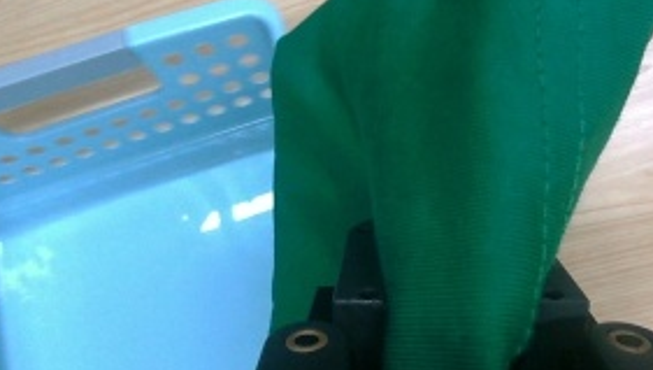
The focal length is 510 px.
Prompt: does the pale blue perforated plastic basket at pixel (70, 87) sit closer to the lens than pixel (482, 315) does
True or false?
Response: False

